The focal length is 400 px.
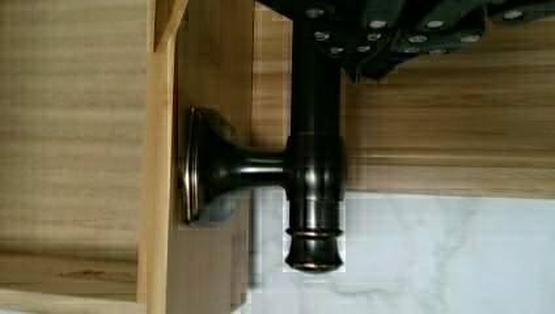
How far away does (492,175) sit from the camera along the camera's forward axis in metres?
0.212

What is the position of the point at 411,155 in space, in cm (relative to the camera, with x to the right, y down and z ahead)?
(7.1, 0.1, 22.3)

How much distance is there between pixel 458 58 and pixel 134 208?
21.3 cm

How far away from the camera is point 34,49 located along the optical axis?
0.947ft

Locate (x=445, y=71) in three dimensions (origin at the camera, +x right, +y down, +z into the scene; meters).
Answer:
(0.088, -0.044, 0.221)

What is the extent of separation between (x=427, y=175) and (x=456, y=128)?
2.9cm

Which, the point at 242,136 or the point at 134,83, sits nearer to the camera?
the point at 242,136

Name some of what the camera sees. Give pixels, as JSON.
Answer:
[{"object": "bar", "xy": [314, 162]}]

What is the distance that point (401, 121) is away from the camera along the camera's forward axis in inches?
8.89

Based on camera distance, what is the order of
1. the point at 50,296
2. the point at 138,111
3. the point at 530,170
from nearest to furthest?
the point at 50,296, the point at 530,170, the point at 138,111

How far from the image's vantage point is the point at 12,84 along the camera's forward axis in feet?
0.956

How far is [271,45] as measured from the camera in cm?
24.1

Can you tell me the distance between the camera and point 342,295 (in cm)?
24.1

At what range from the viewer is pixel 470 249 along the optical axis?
0.735ft

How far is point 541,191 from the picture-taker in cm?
20.6

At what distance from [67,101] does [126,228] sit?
0.322 feet

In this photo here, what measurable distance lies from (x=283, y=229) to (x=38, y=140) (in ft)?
0.596

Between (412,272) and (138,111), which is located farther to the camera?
(138,111)
